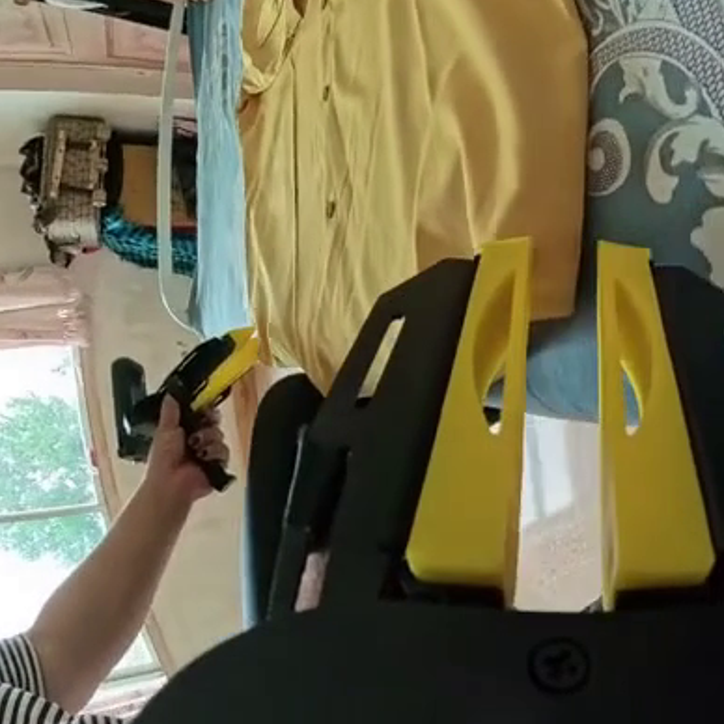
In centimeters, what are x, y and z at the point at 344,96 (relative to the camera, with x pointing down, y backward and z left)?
(-28.4, -54.1, 3.4)

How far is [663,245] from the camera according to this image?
204 mm

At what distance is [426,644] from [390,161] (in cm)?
44.2

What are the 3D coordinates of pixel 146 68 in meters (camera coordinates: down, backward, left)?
(-1.493, -2.619, 1.309)

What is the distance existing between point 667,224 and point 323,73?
0.529 m

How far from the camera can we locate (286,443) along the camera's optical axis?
29.30 inches

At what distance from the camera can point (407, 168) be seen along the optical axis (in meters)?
0.418

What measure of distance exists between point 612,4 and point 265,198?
0.710m

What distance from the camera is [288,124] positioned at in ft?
2.447

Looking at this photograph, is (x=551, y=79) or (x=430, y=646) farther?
(x=551, y=79)

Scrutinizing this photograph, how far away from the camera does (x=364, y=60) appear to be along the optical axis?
0.491 metres

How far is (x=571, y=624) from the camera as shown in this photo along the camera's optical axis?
0.051 m

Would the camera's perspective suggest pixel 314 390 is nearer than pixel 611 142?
No

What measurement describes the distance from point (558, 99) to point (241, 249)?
3.038 ft

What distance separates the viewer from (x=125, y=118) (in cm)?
300.9

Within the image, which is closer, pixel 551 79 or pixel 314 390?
pixel 551 79

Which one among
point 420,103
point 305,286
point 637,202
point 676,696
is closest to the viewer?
point 676,696

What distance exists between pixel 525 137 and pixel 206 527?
4.503 meters

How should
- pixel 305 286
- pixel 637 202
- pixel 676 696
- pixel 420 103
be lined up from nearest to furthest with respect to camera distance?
pixel 676 696
pixel 637 202
pixel 420 103
pixel 305 286

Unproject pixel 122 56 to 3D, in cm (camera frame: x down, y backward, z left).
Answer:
(-145.6, -243.7, 138.0)

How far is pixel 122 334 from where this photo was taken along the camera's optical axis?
4059mm

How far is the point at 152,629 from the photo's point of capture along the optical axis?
4125mm

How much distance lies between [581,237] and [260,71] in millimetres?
781
